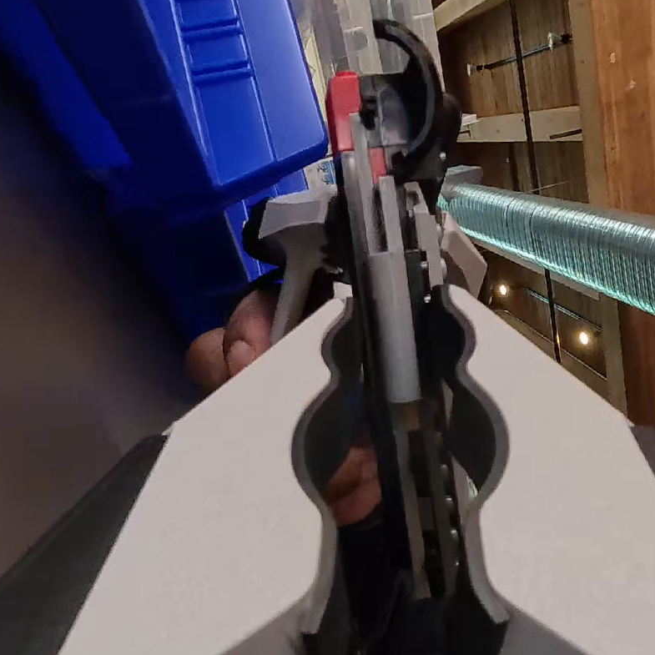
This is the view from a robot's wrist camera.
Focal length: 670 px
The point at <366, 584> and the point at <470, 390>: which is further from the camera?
The point at <366, 584>
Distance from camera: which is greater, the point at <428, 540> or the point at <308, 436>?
The point at <428, 540>
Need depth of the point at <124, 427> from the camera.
26.0 cm
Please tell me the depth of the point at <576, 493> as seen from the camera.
8.0 cm
